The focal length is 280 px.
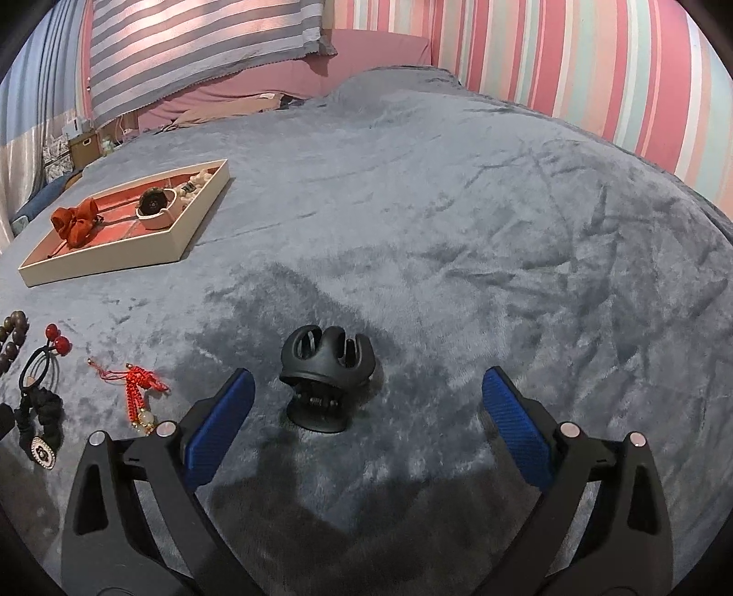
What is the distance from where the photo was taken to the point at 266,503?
9.9cm

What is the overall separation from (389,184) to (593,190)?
232 mm

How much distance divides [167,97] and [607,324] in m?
2.178

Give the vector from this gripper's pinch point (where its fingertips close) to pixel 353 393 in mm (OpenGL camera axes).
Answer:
(-8, -18, -15)

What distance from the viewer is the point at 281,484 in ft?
0.353

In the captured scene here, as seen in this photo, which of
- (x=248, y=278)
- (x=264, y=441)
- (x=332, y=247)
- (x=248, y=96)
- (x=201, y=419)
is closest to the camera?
(x=201, y=419)

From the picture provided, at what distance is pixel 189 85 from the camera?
115.0 centimetres

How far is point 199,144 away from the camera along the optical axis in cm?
65.8

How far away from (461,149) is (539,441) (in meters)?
0.357

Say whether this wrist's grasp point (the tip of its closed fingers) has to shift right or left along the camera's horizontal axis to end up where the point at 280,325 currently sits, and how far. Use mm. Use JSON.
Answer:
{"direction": "left", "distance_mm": 55}

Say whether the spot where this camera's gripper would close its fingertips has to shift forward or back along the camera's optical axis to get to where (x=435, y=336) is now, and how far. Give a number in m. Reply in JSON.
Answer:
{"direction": "forward", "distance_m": 0.039}

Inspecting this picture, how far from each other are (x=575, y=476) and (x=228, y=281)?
9.08 inches

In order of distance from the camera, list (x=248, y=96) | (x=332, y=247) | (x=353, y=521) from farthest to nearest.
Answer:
1. (x=248, y=96)
2. (x=332, y=247)
3. (x=353, y=521)

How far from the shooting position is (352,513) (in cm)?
9.9

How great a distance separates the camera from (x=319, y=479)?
4.40 inches

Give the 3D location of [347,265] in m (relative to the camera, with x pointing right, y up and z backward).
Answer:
(-0.014, 0.020, -0.217)

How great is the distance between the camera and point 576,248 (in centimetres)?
17.7

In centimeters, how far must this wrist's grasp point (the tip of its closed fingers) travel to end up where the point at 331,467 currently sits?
5.3

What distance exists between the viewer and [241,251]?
0.236 metres

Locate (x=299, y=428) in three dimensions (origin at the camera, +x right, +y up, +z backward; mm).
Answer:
(-34, -70, -131)

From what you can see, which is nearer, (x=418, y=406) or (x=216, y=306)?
(x=418, y=406)

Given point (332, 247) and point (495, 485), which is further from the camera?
point (332, 247)

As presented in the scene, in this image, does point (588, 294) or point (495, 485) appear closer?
point (495, 485)

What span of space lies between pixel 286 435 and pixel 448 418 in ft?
0.273

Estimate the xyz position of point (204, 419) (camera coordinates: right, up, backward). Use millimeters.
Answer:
(-50, -40, -71)

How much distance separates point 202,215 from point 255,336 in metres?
0.216

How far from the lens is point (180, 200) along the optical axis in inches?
11.56
